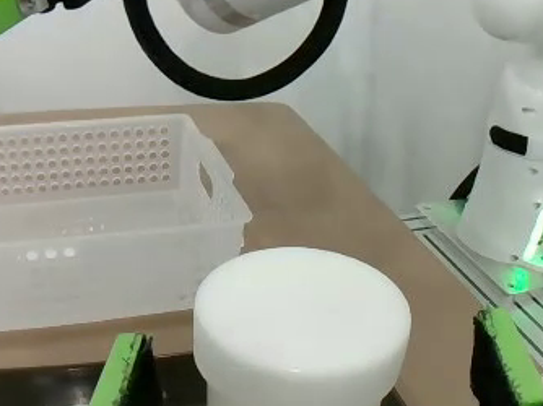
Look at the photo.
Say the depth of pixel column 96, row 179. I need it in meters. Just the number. 0.542
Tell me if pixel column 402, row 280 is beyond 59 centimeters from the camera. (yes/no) no
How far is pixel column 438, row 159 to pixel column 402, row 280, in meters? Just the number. 1.301
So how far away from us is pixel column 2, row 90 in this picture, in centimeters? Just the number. 125.0
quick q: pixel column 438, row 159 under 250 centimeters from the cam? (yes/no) yes
